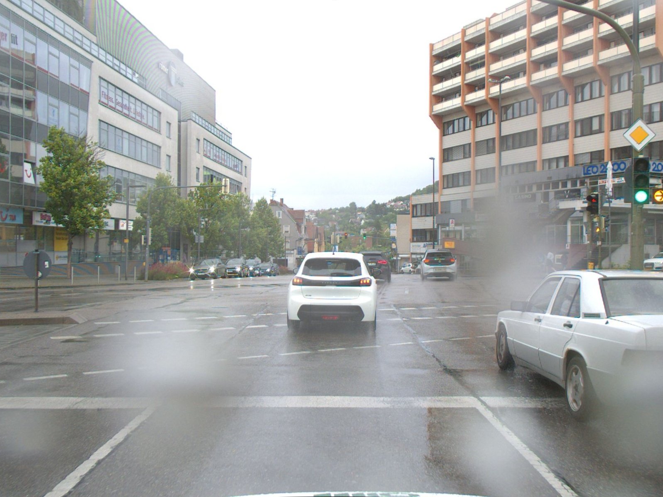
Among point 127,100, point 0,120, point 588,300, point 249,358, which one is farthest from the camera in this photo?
point 127,100

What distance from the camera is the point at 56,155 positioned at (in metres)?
43.8

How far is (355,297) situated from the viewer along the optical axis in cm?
1181

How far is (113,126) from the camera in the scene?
59.8 metres

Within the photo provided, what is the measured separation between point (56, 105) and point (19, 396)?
47.5 metres

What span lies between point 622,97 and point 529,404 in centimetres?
7181

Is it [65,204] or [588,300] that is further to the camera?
[65,204]

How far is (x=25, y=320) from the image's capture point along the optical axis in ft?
42.8

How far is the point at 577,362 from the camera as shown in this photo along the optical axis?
250 inches

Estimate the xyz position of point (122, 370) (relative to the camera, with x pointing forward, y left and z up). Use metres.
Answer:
(8.50, 2.65, -1.48)

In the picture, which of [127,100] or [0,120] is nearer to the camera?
[0,120]

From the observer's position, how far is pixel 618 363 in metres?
5.57

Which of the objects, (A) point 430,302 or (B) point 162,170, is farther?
(B) point 162,170

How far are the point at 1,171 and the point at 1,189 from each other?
3.56 feet

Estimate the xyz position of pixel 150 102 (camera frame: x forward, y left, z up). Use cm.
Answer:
(6865, 1862, 1431)

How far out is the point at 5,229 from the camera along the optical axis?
4746 centimetres

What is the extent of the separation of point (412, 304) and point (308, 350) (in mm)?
8887

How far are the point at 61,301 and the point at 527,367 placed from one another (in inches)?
610

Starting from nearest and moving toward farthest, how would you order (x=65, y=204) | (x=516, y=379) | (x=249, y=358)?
(x=516, y=379) < (x=249, y=358) < (x=65, y=204)

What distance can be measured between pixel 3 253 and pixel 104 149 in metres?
15.0

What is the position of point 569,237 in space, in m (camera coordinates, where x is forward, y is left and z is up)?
(69.44, -24.69, 1.10)

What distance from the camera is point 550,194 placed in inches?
2814

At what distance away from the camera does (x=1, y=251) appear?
4557 cm
